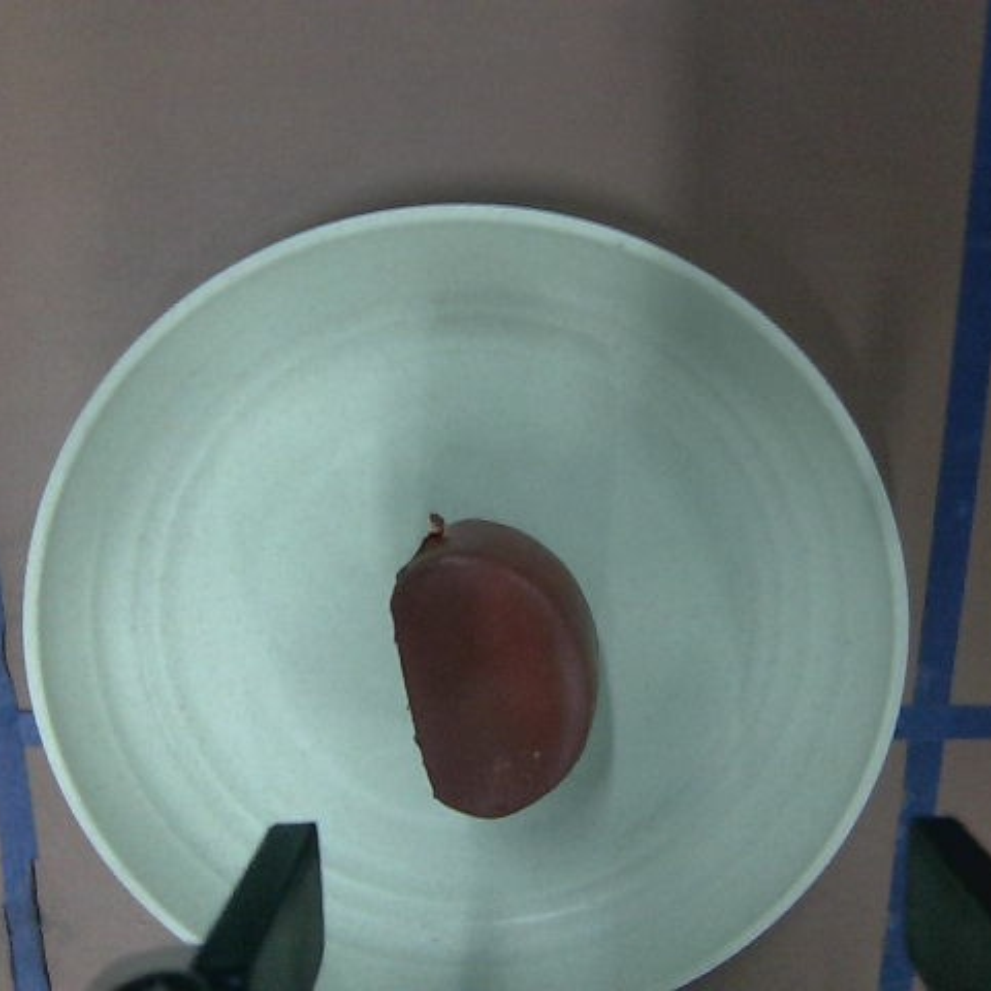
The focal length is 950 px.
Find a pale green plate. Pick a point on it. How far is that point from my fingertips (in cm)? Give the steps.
Where the fingertips would meet: pixel (605, 841), depth ≈ 16.0 cm
Pale green plate: pixel (529, 370), depth ≈ 22.5 cm
Ahead = object depth - fingertip depth = 22.5 - 16.0 = 6.5 cm
Right of the fingertips ≈ -1.3 cm
Down from the fingertips ≈ -8.8 cm
Straight-line distance = √(ahead² + right² + down²) = √(6.5² + (-1.3)² + (-8.8)²) = 11.0 cm
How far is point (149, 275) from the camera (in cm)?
22.1
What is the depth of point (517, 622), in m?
0.20
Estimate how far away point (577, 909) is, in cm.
25.4
